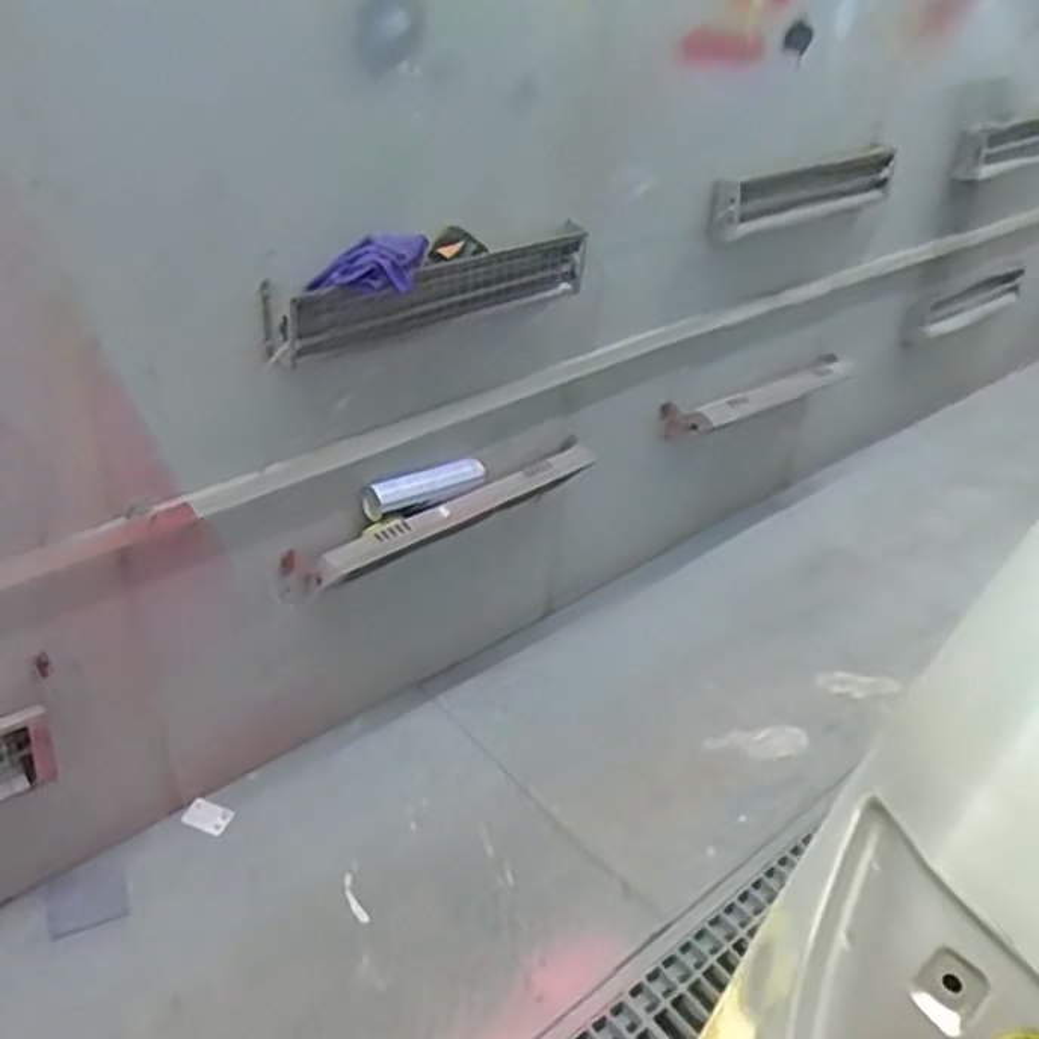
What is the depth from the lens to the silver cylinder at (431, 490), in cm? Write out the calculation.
Opposite edges: (361, 505), (486, 471)
Actual size parallel to the image plane ≈ 24.1 cm
Size in pixels = sqrt((486 - 361)^2 + (505 - 471)^2) = 130 px
Focal length ≈ 960 px
Depth = focal length * actual size / size in pixels = 960 * 24.1 / 130 = 178.0 cm
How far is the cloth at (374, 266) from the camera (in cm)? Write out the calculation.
Opposite edges: (305, 290), (428, 241)
Actual size parallel to the image plane ≈ 20.5 cm
Size in pixels = sqrt((428 - 305)^2 + (290 - 241)^2) = 132 px
Depth = focal length * actual size / size in pixels = 960 * 20.5 / 132 = 149.1 cm
